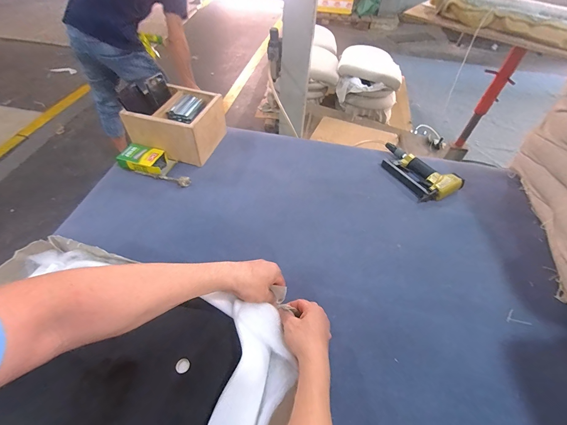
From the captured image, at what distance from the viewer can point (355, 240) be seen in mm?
681

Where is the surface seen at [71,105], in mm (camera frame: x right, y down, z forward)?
(-1733, -879, 2273)

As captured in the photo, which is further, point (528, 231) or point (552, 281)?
point (528, 231)

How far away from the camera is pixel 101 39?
1255 mm

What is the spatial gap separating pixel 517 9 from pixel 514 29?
0.053m

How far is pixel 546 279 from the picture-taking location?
2.071 ft

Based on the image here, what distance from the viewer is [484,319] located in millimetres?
563

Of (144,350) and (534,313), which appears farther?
(534,313)

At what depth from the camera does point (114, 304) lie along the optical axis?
0.325m

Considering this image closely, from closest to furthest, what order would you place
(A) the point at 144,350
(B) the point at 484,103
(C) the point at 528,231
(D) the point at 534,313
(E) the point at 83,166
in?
1. (A) the point at 144,350
2. (D) the point at 534,313
3. (C) the point at 528,231
4. (B) the point at 484,103
5. (E) the point at 83,166

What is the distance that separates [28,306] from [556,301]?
0.903 metres

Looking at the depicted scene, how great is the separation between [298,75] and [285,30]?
0.192 m

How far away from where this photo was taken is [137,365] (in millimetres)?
437

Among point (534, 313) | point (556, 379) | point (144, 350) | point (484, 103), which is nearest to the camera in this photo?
point (144, 350)

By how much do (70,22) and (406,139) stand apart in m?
1.861

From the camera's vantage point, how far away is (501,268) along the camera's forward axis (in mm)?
644

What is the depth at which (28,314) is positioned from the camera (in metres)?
0.264

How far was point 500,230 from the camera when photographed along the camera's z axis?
0.719 m

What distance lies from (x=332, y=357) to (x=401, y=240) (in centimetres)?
32.8

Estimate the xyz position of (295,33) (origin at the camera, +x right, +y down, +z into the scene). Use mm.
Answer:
(51, -760, 1180)

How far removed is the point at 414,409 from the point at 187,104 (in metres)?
0.913

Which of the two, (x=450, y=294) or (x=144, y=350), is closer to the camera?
(x=144, y=350)

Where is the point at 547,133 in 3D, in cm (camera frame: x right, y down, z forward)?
(66.8, -19.9, 70.1)
